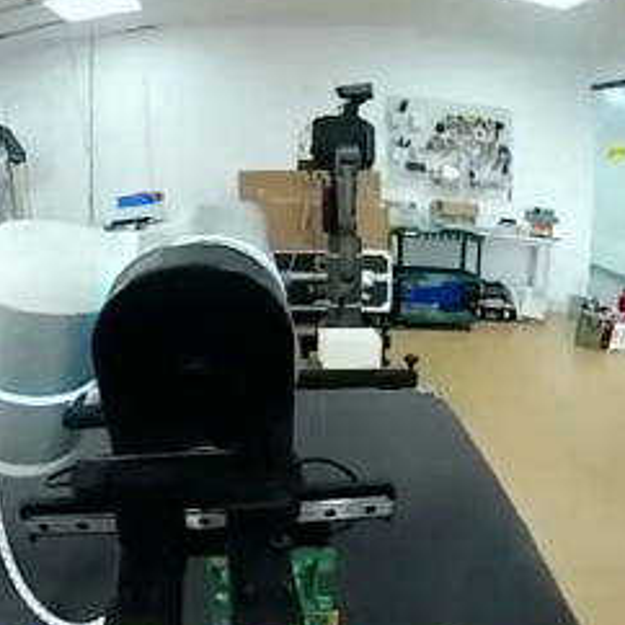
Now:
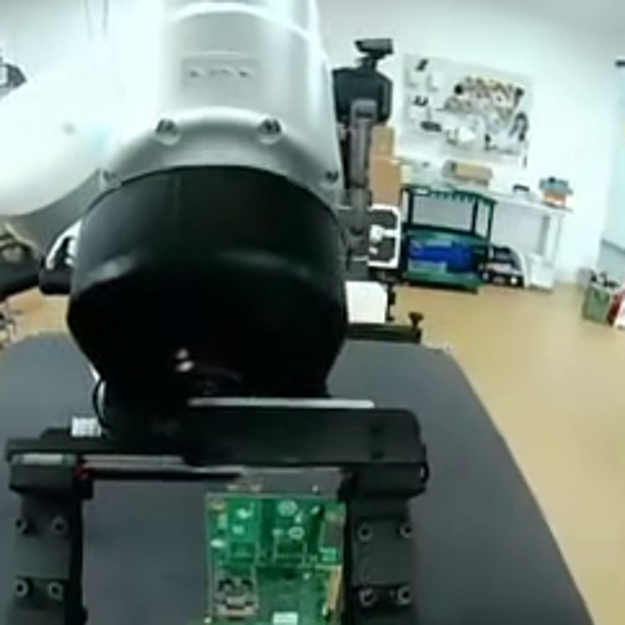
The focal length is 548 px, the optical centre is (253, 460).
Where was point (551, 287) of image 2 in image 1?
[543, 318]
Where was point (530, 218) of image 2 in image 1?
[518, 250]
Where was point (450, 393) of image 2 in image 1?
[443, 434]
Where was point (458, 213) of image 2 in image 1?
[447, 251]
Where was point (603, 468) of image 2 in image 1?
[605, 494]
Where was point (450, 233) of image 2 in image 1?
[441, 273]
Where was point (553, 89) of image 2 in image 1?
[532, 118]
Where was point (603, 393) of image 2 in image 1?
[600, 419]
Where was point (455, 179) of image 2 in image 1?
[442, 218]
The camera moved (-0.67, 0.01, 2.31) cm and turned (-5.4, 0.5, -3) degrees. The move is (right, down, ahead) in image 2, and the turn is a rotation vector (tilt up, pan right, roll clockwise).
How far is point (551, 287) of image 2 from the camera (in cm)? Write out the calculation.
In image 1: (543, 318)
Lens distortion: too large to triangulate
Depth: about 391.4 cm
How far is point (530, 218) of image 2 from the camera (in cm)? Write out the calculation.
In image 1: (518, 250)
Lens distortion: too large to triangulate
Depth: about 373.5 cm
